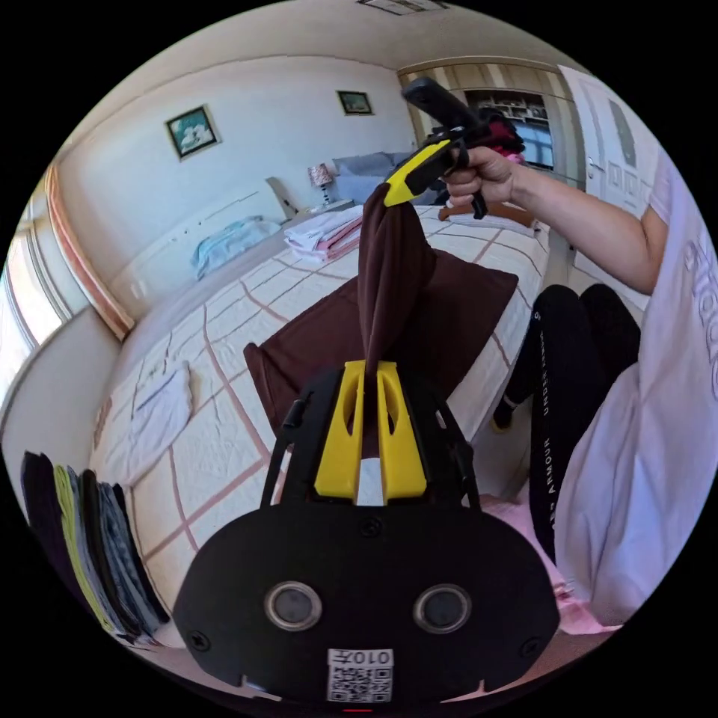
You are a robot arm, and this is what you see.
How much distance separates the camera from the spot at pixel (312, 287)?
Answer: 22.6 inches
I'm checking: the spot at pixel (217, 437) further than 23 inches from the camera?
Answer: No
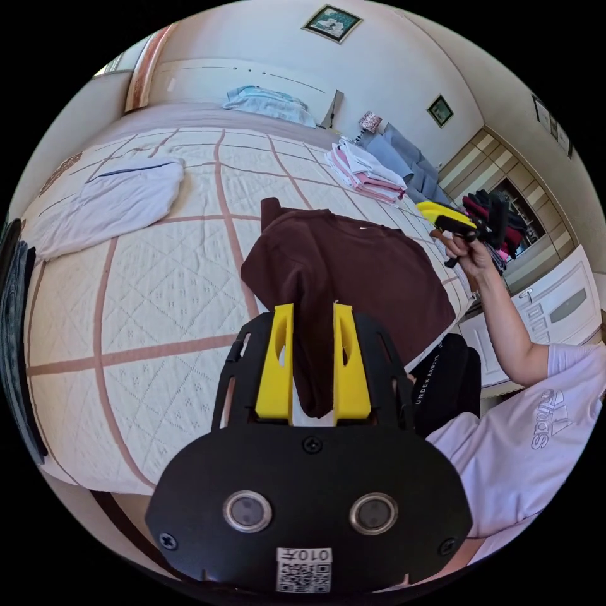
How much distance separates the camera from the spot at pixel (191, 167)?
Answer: 11.5 inches
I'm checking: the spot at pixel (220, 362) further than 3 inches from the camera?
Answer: Yes
